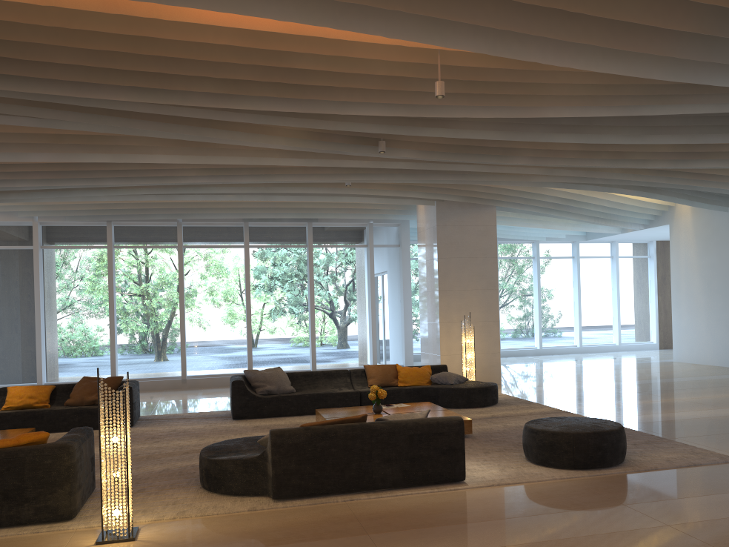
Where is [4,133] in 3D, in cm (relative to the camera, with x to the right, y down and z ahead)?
(-430, -167, 809)

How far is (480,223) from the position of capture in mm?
12867

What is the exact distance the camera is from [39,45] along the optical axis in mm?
5601

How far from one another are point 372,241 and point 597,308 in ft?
30.8

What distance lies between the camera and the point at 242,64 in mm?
6120

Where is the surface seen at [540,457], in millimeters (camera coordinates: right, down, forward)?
(1655, 1731, 6051)

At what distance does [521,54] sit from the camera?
5.32 meters

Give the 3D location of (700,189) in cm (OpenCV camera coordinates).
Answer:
(602, -150, 1168)

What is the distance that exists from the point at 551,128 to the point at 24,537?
22.0 feet

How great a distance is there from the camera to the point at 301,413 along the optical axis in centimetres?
956

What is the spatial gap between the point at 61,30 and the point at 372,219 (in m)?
9.80

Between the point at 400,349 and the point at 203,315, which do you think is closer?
the point at 203,315

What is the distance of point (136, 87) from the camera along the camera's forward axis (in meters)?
6.16

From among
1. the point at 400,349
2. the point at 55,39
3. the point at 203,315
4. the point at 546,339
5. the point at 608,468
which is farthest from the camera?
the point at 546,339

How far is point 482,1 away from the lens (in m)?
4.88

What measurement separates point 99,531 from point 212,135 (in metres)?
4.34

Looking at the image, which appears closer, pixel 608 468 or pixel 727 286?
pixel 608 468

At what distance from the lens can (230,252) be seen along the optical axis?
14404mm

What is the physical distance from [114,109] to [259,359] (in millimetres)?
8328

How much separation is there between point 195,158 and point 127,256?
6.04 m

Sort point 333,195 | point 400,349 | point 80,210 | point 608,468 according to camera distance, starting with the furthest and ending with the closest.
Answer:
point 400,349 → point 80,210 → point 333,195 → point 608,468

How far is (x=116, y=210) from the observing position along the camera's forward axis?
1332 centimetres
